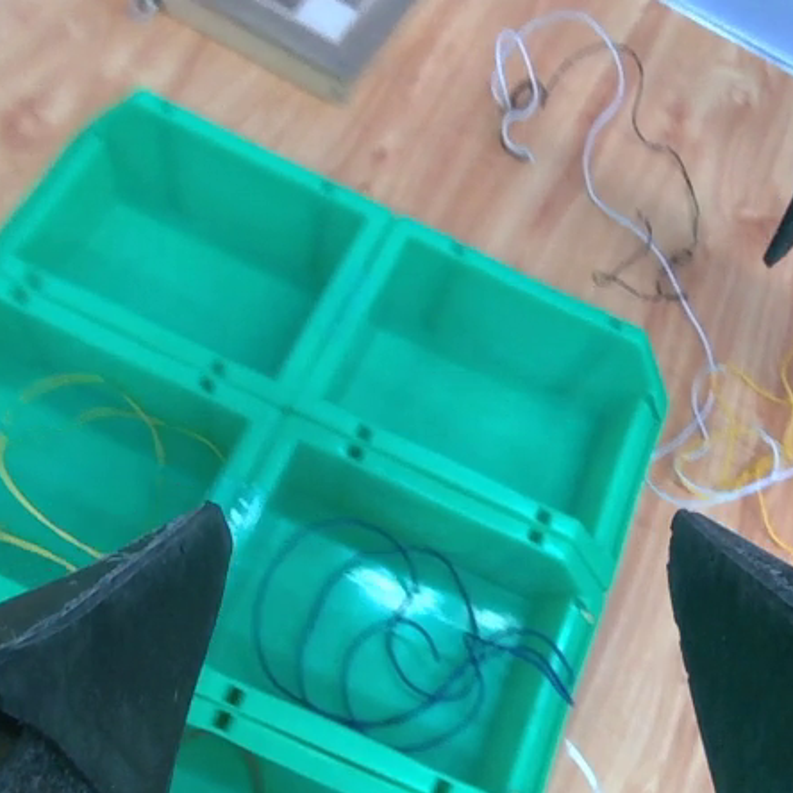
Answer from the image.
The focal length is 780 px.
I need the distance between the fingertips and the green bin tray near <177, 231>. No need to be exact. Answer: 0.36 m
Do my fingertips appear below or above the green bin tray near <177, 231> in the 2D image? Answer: below
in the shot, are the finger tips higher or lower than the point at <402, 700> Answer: higher
